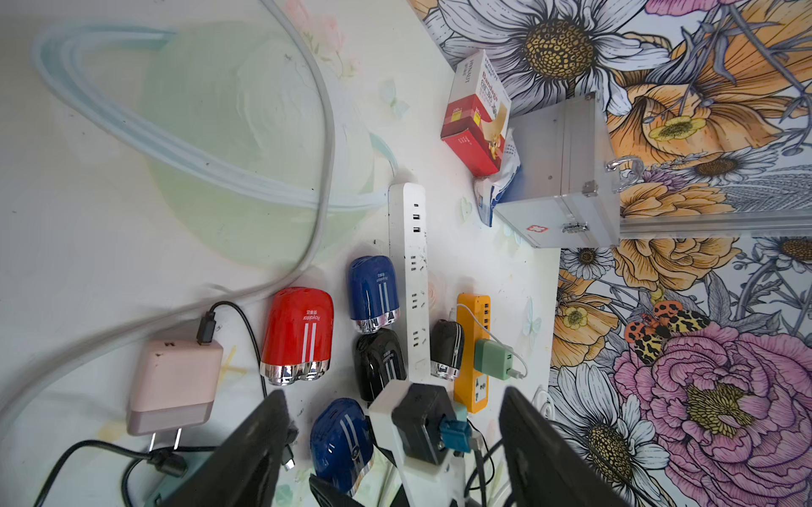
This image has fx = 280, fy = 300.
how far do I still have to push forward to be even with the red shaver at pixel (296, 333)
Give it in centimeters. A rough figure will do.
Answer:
around 10 cm
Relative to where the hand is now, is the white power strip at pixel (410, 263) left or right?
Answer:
right
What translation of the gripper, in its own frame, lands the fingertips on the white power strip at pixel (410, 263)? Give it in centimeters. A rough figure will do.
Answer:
2 cm to the right / 8 cm down / 22 cm forward
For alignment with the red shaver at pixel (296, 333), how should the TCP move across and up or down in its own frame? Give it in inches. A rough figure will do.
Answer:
3 in to the left / 3 in down
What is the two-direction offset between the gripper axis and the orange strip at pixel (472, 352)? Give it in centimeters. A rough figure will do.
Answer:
11 cm to the right / 23 cm down
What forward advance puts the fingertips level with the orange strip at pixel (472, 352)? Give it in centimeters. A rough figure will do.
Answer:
around 24 cm
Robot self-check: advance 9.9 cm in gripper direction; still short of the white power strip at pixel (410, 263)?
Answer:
yep
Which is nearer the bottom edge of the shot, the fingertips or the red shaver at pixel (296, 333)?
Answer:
the fingertips
